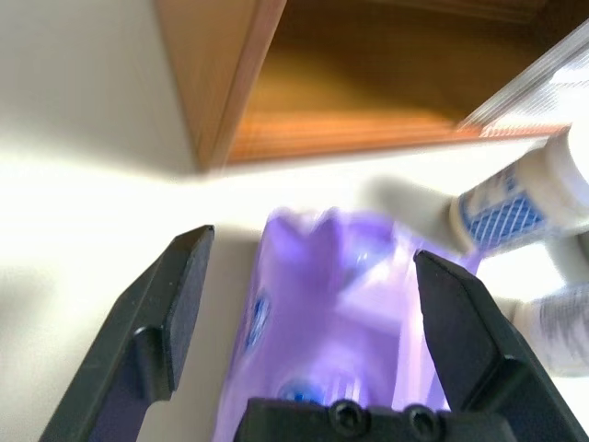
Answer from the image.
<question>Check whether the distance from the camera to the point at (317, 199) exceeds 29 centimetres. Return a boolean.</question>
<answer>false</answer>
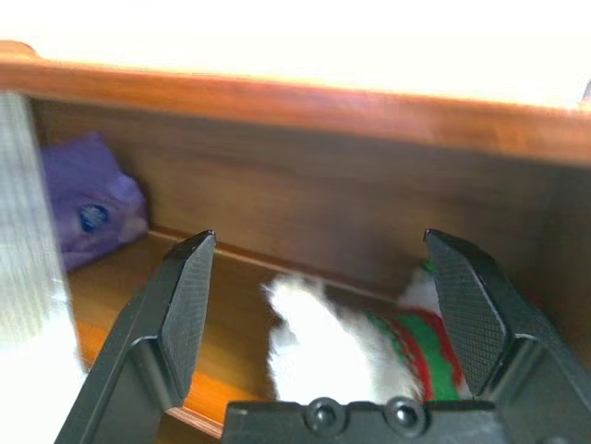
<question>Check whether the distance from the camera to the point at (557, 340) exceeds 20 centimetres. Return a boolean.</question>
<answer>false</answer>
